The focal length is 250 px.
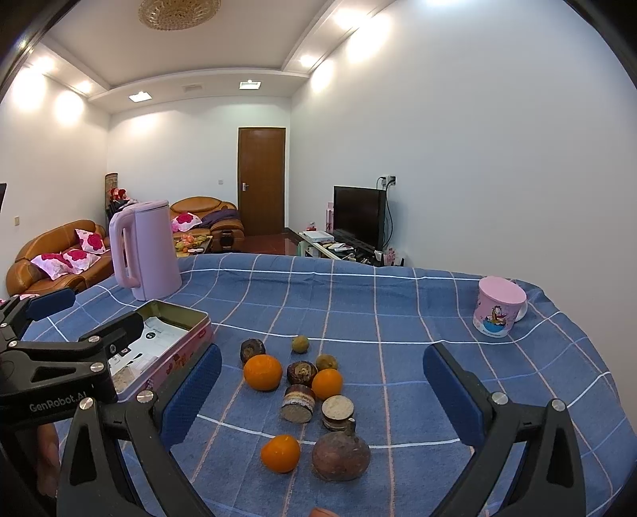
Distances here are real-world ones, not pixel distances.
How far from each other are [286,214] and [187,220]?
1920 millimetres

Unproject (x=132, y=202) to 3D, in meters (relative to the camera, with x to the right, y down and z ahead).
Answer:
(-3.057, -1.160, 2.968)

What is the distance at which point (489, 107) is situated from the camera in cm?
79.8

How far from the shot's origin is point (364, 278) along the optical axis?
0.497 metres

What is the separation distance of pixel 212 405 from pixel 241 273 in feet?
1.115

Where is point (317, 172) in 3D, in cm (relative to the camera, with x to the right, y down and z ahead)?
(-5.1, -131.4, 298.7)

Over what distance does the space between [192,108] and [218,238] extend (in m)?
2.620

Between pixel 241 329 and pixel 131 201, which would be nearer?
pixel 241 329

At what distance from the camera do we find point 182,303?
1.481ft

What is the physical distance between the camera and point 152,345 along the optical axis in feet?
1.031

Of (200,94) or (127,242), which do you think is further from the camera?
(200,94)

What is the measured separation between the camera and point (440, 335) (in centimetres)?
37.3

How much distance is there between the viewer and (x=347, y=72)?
1.933 metres

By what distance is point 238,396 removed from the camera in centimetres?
25.3

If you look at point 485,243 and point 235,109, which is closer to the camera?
point 485,243

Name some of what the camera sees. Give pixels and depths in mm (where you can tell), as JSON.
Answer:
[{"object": "pink rectangular tin", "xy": [167, 342]}, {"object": "pink kettle", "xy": [144, 251], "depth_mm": 427}, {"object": "largest", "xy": [263, 372], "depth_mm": 260}, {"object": "pink cartoon mug", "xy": [500, 312], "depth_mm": 338}]

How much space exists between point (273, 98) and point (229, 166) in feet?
5.214

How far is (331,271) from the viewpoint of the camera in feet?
1.685
